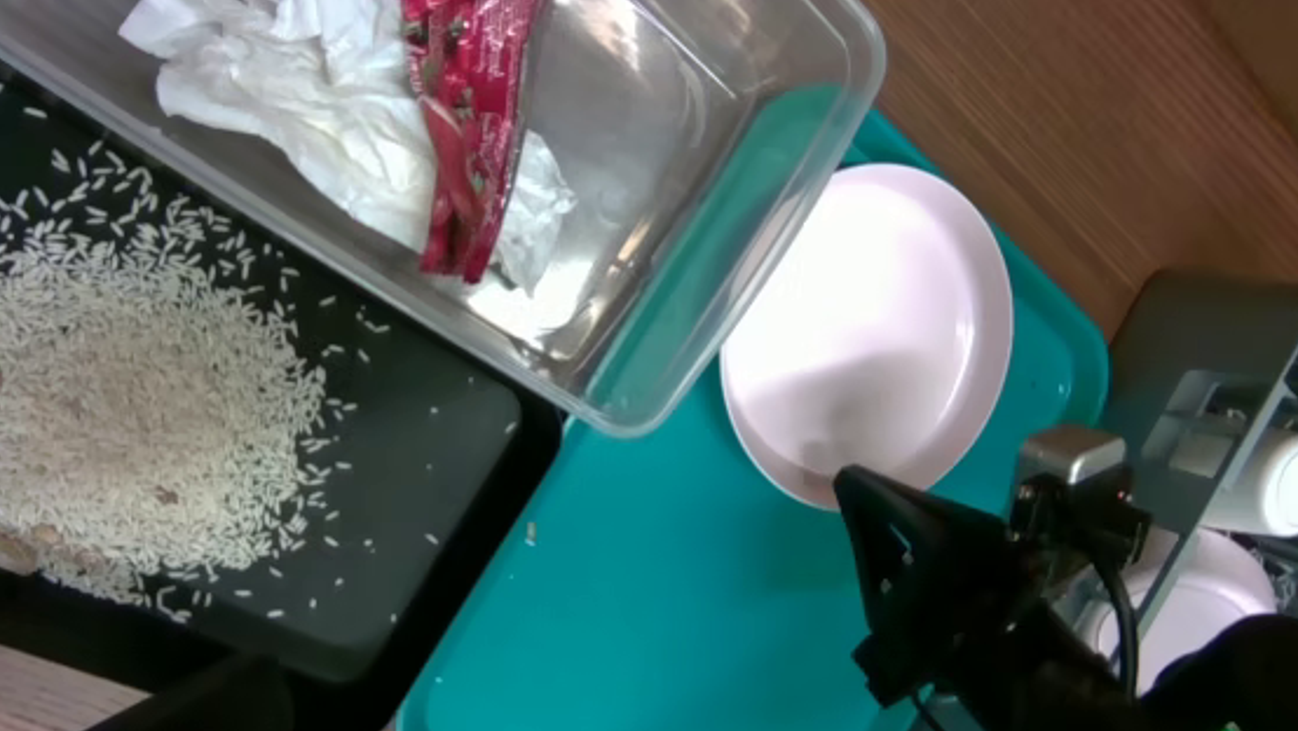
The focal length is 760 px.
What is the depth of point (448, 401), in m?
0.358
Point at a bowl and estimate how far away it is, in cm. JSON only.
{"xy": [870, 345], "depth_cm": 42.6}
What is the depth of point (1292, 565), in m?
0.567
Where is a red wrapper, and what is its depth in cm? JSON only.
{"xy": [462, 31], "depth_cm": 28.4}
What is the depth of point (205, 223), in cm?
30.8
